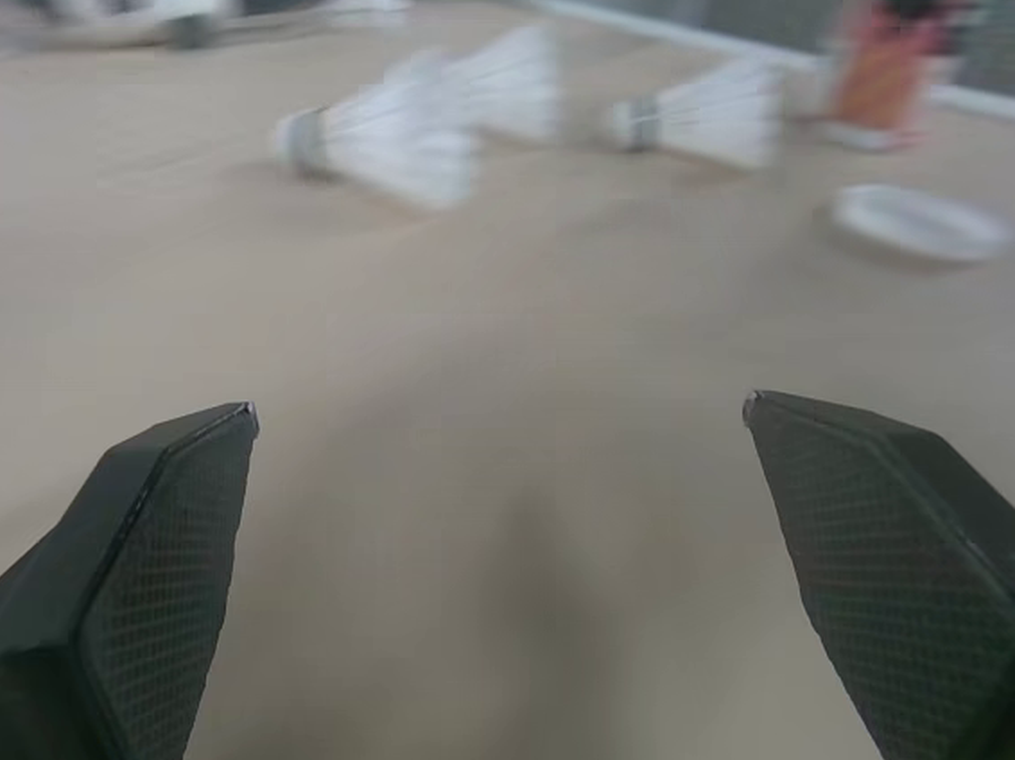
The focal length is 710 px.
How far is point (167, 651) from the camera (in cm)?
7.0
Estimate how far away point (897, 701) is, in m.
0.069
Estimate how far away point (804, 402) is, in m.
0.094
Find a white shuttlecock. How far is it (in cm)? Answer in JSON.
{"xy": [395, 138], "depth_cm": 28.5}
